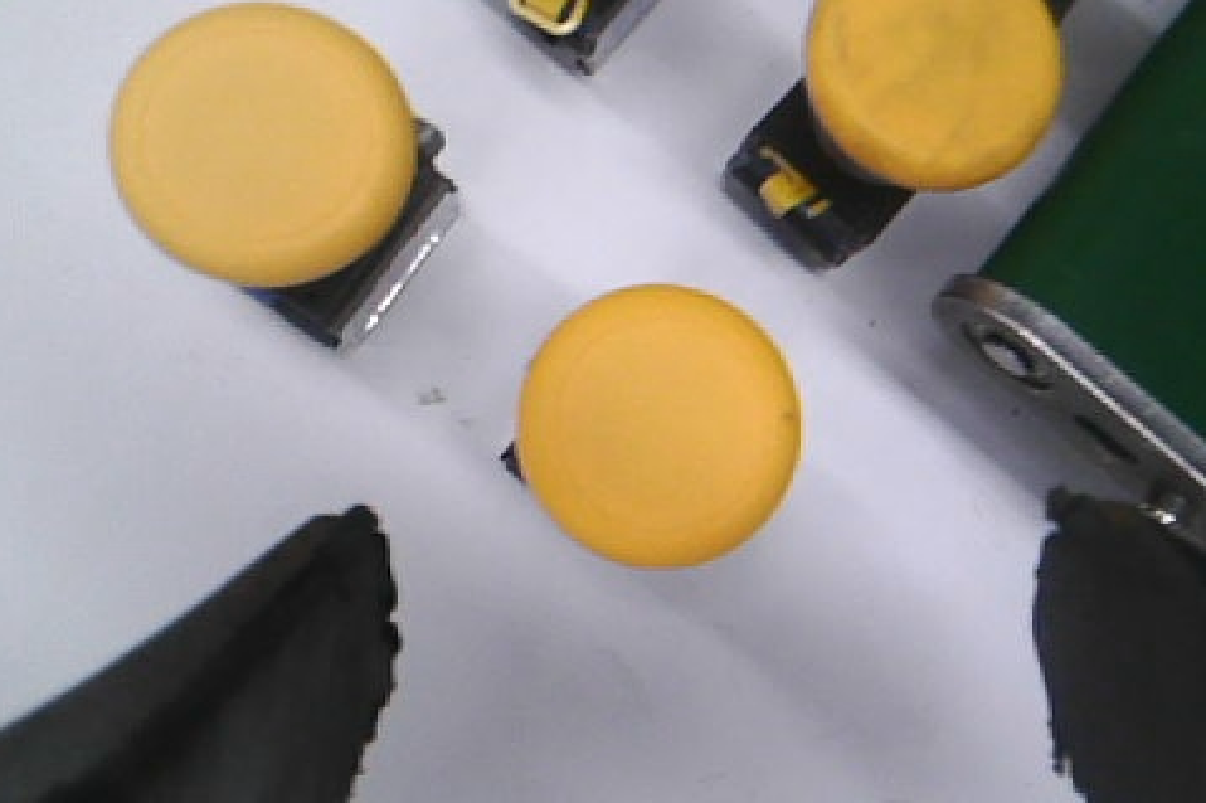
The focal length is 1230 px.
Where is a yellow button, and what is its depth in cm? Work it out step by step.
Location: (263, 139)
Opposite edges: (112, 144), (414, 144)
Span in pixels = 414 - 112 = 302 px
Physical span ~ 3.7 cm
Distance = focal length * physical span / span in pixels = 1230 * 3.7 / 302 = 15.1 cm
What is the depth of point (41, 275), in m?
0.23
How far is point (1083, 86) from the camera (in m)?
0.26
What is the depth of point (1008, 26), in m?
0.18
